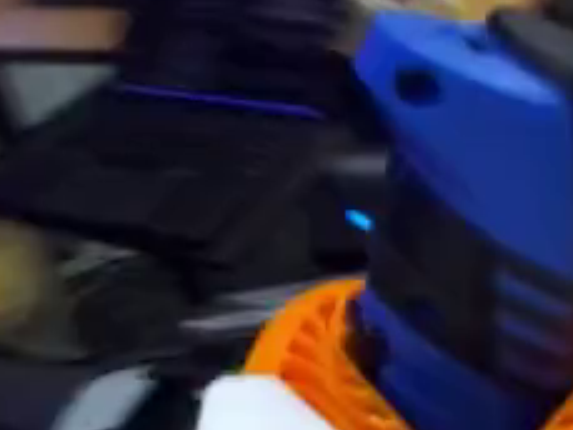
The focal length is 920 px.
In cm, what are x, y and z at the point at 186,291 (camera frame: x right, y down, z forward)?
(-11.3, 9.0, 111.1)

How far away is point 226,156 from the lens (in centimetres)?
98.1

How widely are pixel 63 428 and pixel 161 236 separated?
45.8 centimetres

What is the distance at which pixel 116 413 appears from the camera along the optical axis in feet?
1.48

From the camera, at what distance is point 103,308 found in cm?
209.2

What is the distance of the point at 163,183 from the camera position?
968 mm

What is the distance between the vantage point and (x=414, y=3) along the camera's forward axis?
1.41 meters

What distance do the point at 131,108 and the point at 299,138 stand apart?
0.23m

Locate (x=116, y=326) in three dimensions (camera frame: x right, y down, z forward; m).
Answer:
(-0.350, 0.237, 2.033)

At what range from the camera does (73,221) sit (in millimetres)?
957

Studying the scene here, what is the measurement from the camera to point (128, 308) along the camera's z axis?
6.812 feet

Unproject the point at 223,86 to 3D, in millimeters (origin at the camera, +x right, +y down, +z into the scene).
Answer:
(-66, -145, 1064)

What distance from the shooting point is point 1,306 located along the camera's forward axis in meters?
1.57

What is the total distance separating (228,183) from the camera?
942 millimetres

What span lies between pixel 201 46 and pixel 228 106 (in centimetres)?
8.4

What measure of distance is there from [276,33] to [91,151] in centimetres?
23.8
